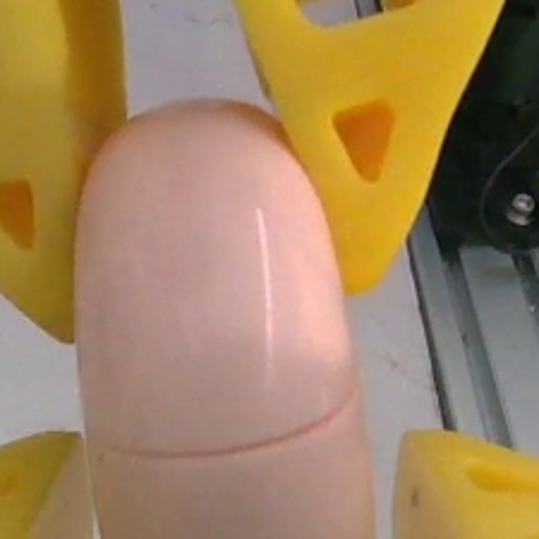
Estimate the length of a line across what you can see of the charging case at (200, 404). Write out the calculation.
Actual span ≈ 2.1 cm
Edges: (84, 421), (359, 382)
Span in pixels = √((359 − 84)² + (421 − 382)²) = 278 px
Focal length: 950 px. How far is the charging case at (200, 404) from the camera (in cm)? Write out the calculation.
Distance from the camera = focal length × actual span / span in pixels = 950 × 2.1 / 278 = 7.2 cm
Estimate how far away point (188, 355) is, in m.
0.066
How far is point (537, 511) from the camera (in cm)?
7.2
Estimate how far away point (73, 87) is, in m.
0.075
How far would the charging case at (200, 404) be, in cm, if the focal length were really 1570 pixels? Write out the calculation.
Distance from the camera = focal length × actual span / span in pixels = 1570 × 2.1 / 278 = 11.9 cm
